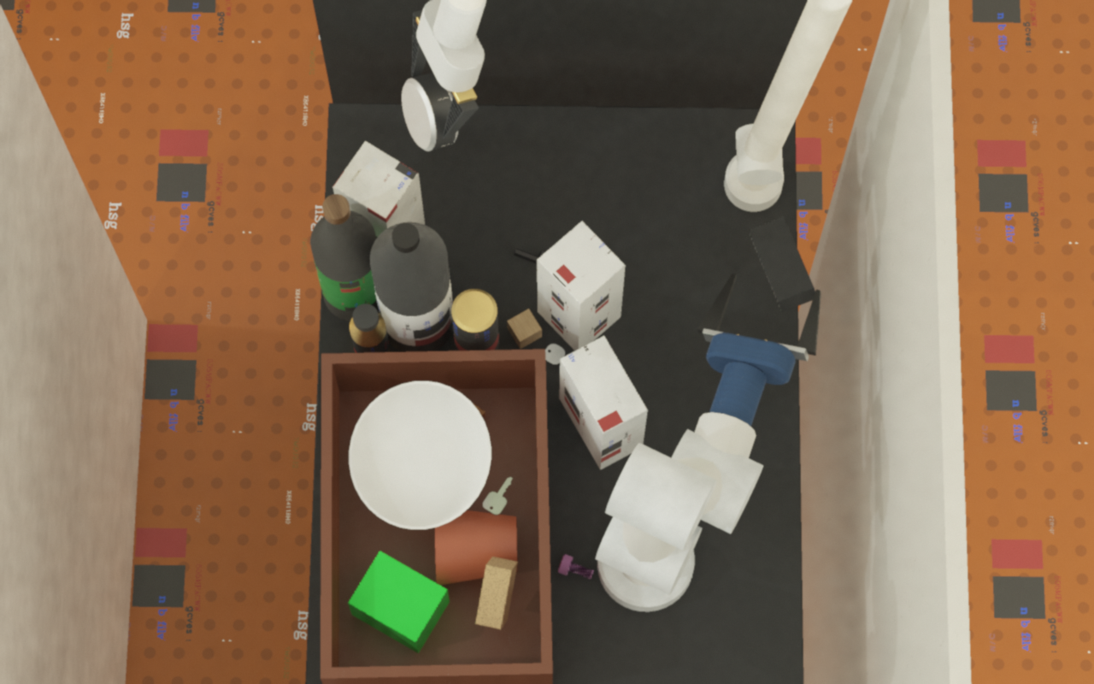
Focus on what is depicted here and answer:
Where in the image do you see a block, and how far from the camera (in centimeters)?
(524, 328), 323.9 centimeters

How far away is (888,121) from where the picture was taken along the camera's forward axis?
3069mm

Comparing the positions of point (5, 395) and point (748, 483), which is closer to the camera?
point (748, 483)

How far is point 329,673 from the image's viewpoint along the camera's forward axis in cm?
302.6

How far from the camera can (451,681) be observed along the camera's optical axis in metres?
3.062

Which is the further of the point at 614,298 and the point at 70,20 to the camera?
the point at 70,20

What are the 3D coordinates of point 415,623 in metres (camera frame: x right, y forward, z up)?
(-0.150, 3.089, -0.322)

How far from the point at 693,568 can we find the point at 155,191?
1506 mm

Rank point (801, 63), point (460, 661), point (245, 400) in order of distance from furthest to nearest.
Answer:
1. point (245, 400)
2. point (460, 661)
3. point (801, 63)

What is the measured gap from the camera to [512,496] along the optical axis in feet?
10.519

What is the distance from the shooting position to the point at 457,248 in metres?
3.301

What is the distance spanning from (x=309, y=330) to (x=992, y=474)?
109.0 cm

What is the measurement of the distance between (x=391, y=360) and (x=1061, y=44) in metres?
1.703

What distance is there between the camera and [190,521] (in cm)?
416.5

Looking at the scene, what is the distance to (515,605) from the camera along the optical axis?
3.167 metres

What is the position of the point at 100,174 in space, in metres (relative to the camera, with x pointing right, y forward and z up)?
(-0.716, 4.333, 0.268)

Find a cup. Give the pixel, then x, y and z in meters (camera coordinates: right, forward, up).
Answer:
[473,545], at (-0.085, 3.102, -0.233)

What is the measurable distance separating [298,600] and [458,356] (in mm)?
1099

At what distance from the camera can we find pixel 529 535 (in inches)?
125.67
